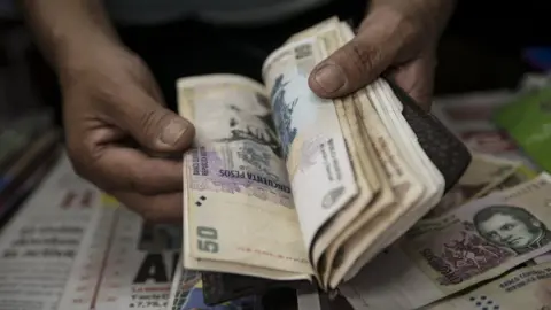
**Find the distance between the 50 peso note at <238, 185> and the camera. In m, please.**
0.389

